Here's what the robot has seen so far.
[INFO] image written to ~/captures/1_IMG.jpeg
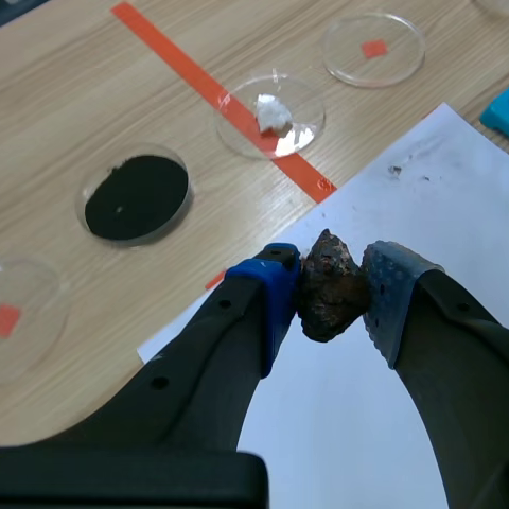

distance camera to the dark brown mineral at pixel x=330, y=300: 14 cm
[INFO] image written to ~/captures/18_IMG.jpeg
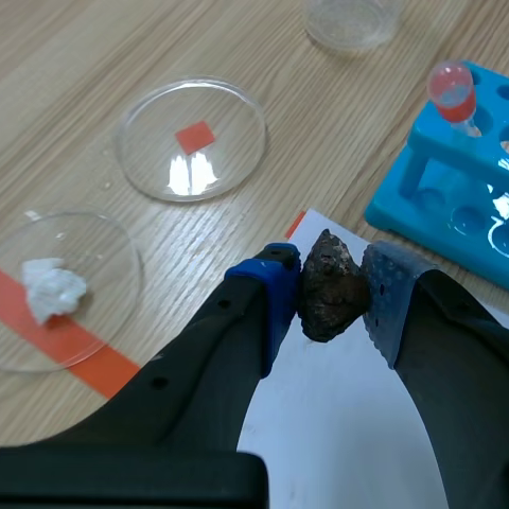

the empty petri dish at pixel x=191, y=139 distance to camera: 26 cm
